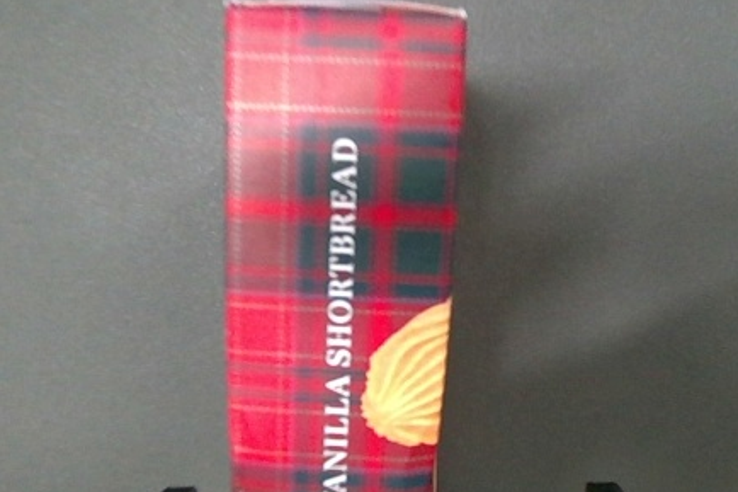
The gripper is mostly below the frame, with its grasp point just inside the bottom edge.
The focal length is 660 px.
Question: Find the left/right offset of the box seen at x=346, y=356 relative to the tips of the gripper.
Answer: 0.4 centimeters left.

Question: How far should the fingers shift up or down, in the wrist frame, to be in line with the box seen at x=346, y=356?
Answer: 4.6 centimeters up.

